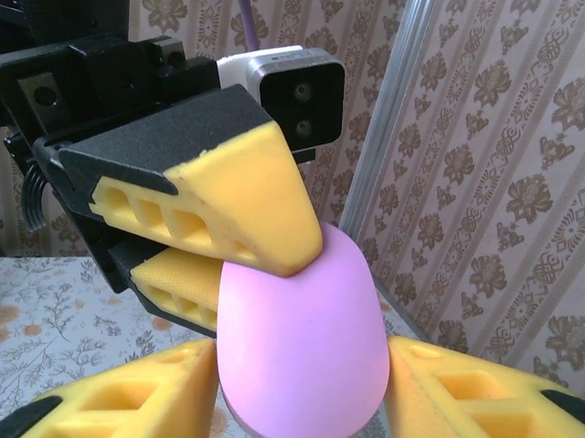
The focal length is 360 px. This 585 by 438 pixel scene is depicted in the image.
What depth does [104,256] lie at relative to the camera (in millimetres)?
134

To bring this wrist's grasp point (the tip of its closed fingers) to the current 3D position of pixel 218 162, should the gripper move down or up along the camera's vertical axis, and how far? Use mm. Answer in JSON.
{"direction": "up", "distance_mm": 49}

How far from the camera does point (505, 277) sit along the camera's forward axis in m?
0.537

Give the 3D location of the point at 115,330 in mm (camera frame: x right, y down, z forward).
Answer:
(-256, 160, 505)

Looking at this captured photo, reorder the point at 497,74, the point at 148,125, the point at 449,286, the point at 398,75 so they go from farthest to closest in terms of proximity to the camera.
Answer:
the point at 398,75 → the point at 449,286 → the point at 497,74 → the point at 148,125

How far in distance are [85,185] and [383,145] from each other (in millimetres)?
766

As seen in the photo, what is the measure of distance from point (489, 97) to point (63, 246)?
2.679 ft

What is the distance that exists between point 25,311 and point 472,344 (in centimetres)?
68.5

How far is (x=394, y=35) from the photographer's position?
721 millimetres

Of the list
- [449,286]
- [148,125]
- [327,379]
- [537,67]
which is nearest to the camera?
[327,379]

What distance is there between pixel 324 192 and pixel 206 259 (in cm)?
73.2

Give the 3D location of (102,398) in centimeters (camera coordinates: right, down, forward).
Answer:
(-3.6, 3.4, 6.7)

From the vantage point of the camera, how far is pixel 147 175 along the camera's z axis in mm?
84

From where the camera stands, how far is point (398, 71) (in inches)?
29.02

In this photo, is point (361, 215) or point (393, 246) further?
point (361, 215)

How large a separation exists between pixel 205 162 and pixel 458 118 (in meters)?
0.652

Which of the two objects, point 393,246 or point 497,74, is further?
point 393,246

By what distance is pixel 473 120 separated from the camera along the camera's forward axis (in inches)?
23.75

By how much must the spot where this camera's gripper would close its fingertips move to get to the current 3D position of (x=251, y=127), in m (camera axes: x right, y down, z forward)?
(-0.013, -0.060, 0.002)

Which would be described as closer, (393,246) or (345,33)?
(345,33)

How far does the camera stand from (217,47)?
24.55 inches

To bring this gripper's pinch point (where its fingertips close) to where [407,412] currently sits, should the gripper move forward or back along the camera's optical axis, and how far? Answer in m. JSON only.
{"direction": "back", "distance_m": 0.019}

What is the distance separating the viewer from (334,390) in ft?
0.251

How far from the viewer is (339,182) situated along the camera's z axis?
846 mm

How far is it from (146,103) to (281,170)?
6.4 cm

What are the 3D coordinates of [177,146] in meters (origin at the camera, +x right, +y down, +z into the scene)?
(-0.030, -0.018, 0.090)

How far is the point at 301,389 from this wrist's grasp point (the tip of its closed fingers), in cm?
1.8
